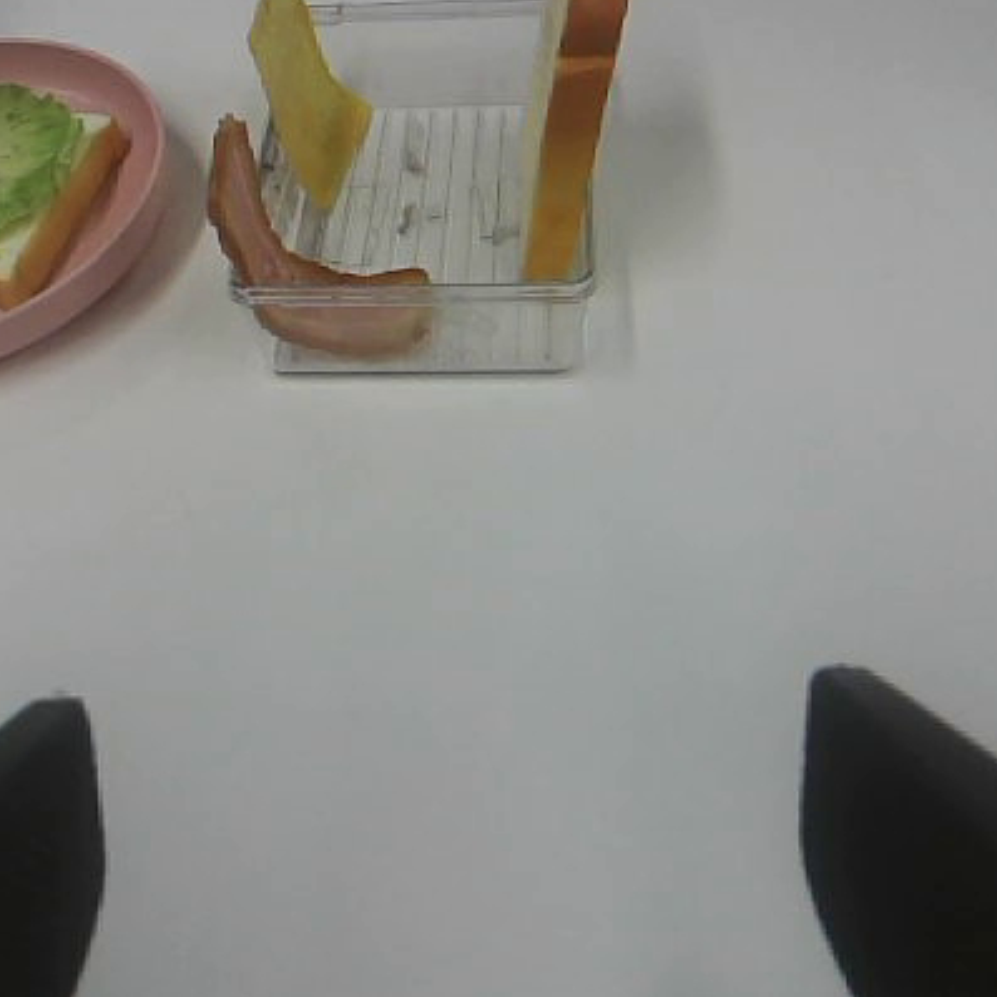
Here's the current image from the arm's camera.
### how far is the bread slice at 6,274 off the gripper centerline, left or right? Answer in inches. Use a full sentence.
Measured sideways from the fingers, the position of the bread slice at 6,274 is 6.2 in to the left.

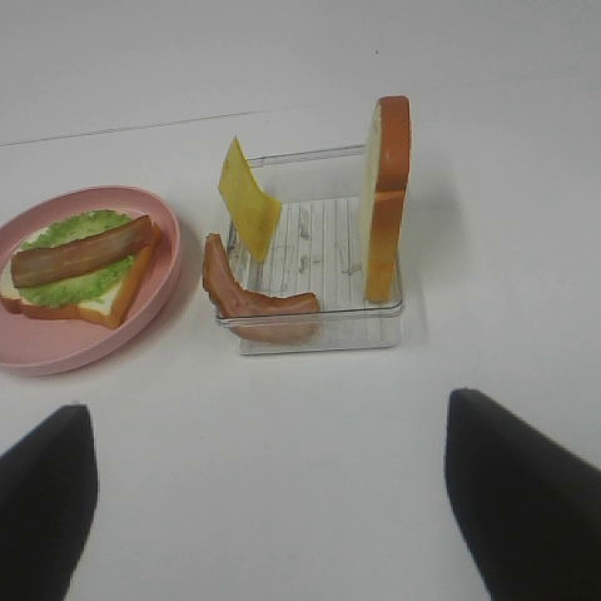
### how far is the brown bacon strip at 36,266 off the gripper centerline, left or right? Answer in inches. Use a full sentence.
Measured sideways from the fingers, the position of the brown bacon strip at 36,266 is 7.0 in to the left.

